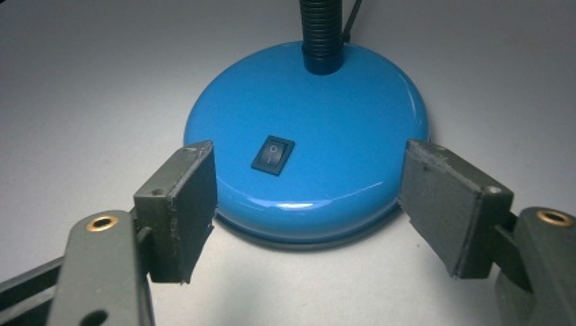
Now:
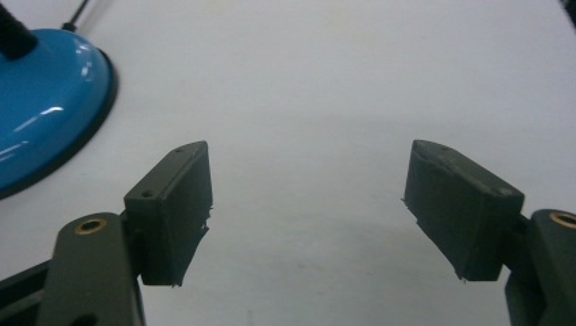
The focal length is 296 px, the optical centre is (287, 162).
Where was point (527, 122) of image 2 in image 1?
out of view
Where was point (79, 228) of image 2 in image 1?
on the gripper
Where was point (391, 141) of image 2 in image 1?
out of view
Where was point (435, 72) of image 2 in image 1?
out of view
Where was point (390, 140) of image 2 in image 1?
out of view
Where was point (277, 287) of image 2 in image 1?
out of view
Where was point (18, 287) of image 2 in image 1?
on the gripper
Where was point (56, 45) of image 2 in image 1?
[368, 67]
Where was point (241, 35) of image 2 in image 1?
out of view
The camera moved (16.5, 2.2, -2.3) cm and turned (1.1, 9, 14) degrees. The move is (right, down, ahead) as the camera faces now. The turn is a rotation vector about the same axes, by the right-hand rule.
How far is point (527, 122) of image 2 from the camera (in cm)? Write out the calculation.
Match in image 1: out of view, so can't triangulate
Depth by eye ≈ 15.2 cm
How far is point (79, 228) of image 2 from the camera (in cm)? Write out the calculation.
Match in image 1: it moves with the camera, so can't triangulate
Depth by eye ≈ 6.6 cm
